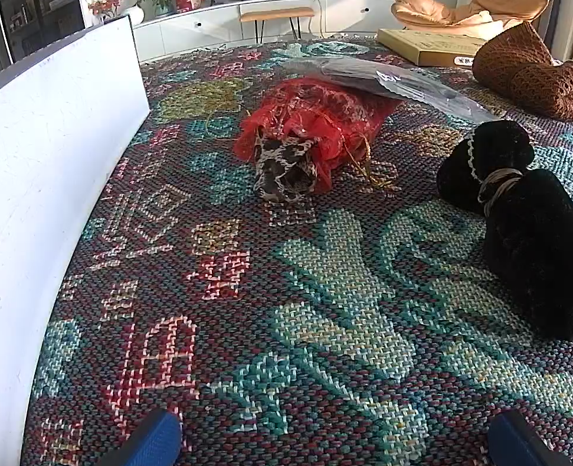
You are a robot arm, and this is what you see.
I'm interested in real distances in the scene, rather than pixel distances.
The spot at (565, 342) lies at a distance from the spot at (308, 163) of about 13.9 centimetres.
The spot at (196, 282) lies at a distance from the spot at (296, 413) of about 7.2 centimetres.
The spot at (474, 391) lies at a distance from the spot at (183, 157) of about 21.6 centimetres.
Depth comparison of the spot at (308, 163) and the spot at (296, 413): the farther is the spot at (308, 163).
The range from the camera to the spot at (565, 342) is 11.2 centimetres.
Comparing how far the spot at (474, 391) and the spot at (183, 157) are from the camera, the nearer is the spot at (474, 391).
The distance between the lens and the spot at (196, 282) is 15.3 centimetres.
